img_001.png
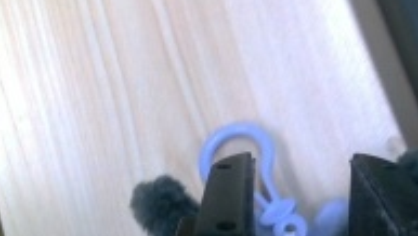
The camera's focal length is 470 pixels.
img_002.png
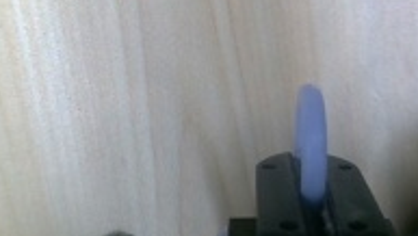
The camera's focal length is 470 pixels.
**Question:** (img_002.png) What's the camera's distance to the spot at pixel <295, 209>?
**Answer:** The spot at pixel <295, 209> sits about 8.4 cm away.

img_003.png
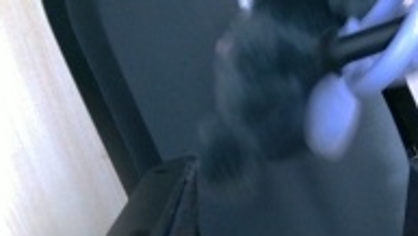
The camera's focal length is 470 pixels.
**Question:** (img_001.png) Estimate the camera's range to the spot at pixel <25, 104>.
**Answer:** Maybe 19.3 cm.

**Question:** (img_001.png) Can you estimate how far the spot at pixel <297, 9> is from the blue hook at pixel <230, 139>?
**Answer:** Around 5.4 cm, point to point.

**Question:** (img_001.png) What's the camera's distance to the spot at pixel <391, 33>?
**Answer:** It's roughly 16.5 cm from the lens.

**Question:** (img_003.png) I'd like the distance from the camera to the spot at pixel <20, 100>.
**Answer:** About 28.7 cm.

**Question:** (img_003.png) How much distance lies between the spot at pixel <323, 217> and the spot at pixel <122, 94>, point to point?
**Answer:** The distance is about 13.5 cm.

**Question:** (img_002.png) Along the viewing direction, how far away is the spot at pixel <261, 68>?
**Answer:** Looks like 12.6 cm.

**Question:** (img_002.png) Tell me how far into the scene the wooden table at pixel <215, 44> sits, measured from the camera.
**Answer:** 12.8 cm or so.

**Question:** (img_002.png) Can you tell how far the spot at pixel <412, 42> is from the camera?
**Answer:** I'd estimate 11.6 cm.

